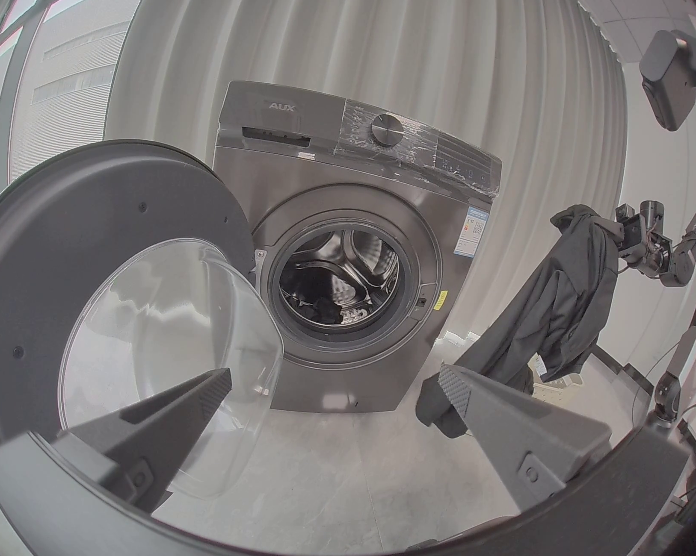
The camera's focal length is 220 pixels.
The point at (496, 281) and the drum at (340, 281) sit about 36.4 inches from each other.
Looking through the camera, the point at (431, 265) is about 19.0 inches away.
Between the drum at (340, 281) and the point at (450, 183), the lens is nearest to the point at (450, 183).
